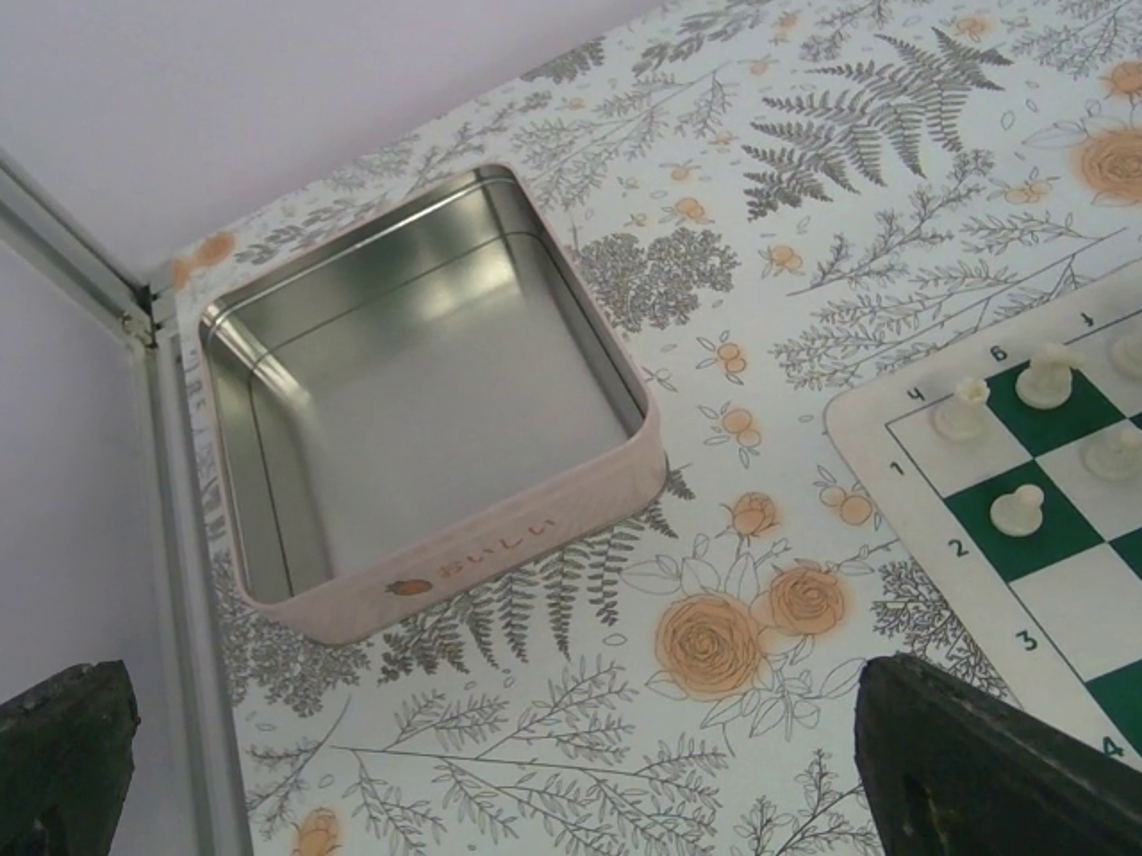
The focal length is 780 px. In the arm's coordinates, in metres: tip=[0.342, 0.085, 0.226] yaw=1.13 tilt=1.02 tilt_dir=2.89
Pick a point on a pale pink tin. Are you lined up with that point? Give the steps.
Pale pink tin: pixel (484, 553)
Where the gripper would land if lowered vertically: (675, 831)
Offset right in the image ≈ -0.060 m
Offset up in the image ≈ 0.101 m
Image right, in the arm's axes = (cos(yaw), sin(yaw)) = (cos(1.13), sin(1.13)) = (0.427, 0.904)
Image up, in the arm's axes = (-sin(yaw), cos(yaw)) = (-0.904, 0.427)
Move = offset right × image right + offset up × image up = -0.060 × (0.427, 0.904) + 0.101 × (-0.904, 0.427) = (-0.117, -0.011) m
New position = tip + move = (0.342, 0.085) + (-0.117, -0.011) = (0.225, 0.074) m
Distance to move = √((-0.117)² + (-0.011)²) = 0.118 m
Lined up (within 0.02 m)? 0.118 ≥ 0.02, so no
